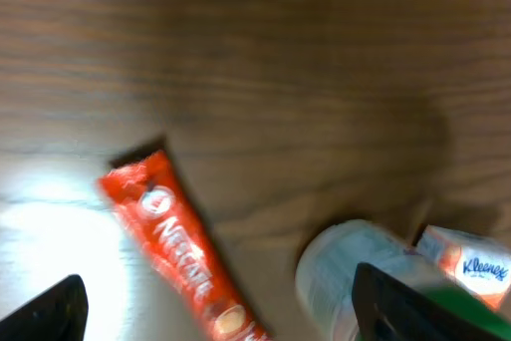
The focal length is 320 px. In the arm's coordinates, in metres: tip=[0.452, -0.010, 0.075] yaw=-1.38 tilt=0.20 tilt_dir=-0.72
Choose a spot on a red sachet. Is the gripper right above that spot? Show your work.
Red sachet: at (184, 253)
Spot straight below the gripper: (189, 201)
Offset right in the picture: about -0.003 m
Offset up in the picture: about -0.027 m
Picture right, in the arm's axes = (cos(yaw), sin(yaw)) = (cos(-1.38), sin(-1.38)) = (0.190, -0.982)
Picture up, in the arm's axes = (-sin(yaw), cos(yaw)) = (0.982, 0.190)
Move = offset right * picture right + offset up * picture up = -0.003 * (0.190, -0.982) + (-0.027) * (0.982, 0.190) = (-0.027, -0.002) m
Target = tip + move = (0.452, -0.010) + (-0.027, -0.002) = (0.425, -0.012) m
Length of the move = sqrt((-0.027)^2 + (-0.002)^2) = 0.027 m
Lined up (within 0.02 m)? 0.027 >= 0.02, so no
